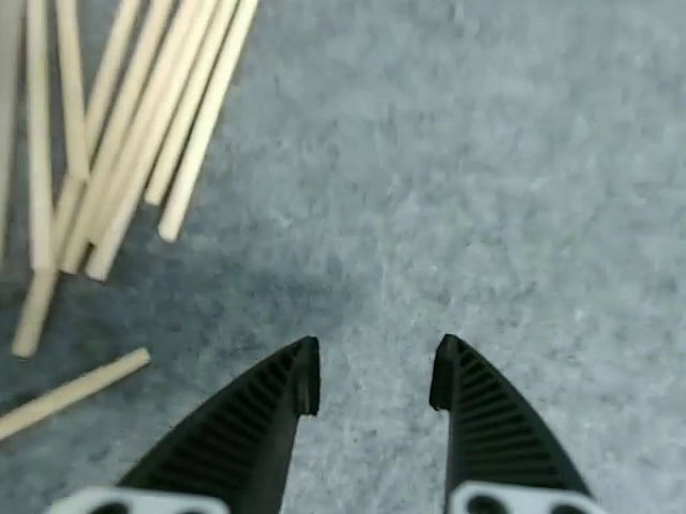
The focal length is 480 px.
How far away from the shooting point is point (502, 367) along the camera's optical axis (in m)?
0.162

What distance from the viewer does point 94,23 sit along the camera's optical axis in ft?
0.537

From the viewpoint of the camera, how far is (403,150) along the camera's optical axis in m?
0.167

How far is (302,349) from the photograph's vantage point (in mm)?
117

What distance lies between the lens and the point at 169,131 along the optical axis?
0.160 m

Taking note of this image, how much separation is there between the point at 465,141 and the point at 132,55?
0.118 metres

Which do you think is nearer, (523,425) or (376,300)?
(523,425)

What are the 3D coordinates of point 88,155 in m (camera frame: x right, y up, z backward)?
(-0.087, 0.033, -0.158)

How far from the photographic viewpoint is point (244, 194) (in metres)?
0.161

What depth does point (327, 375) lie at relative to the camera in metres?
0.156

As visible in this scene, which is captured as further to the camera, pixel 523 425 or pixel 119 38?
pixel 119 38

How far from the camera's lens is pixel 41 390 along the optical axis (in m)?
0.149

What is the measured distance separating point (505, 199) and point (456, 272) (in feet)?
0.103

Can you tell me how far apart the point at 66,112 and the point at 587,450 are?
204mm

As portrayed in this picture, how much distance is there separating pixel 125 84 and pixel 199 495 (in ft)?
0.446

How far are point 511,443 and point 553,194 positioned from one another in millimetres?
108

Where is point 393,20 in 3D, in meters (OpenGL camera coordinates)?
(0.013, 0.084, -0.173)

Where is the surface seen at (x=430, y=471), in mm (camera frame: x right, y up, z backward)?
(23, -69, -156)

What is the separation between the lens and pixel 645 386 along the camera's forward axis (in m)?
0.165

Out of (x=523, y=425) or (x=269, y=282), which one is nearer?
(x=523, y=425)

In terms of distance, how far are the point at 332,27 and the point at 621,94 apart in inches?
4.24
